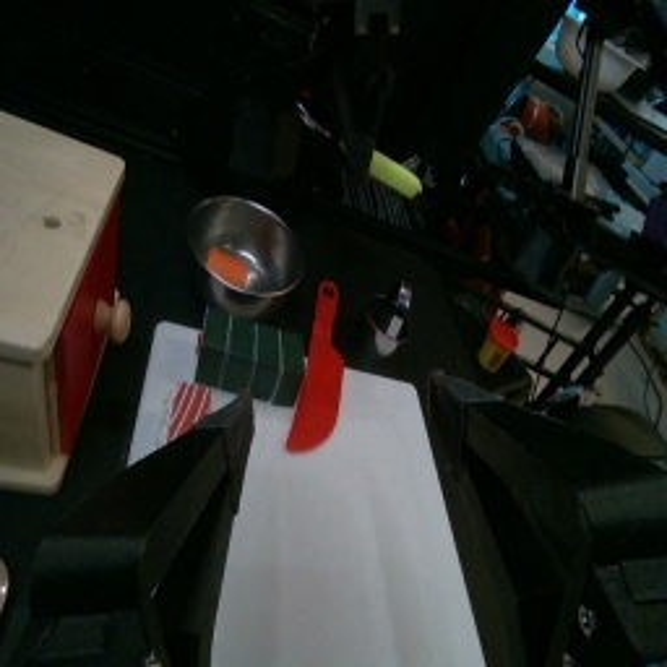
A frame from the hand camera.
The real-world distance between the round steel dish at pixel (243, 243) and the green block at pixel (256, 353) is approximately 14.1 cm.
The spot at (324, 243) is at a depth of 53.6 cm.
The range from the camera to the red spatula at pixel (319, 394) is 38.3 cm.
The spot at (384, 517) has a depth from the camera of 34.4 cm.
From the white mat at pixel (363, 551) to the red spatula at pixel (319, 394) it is 11.3 cm.
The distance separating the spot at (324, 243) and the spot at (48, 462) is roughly 36.0 cm.
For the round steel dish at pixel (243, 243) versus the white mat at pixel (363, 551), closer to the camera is the white mat.
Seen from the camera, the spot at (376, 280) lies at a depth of 53.7 cm.
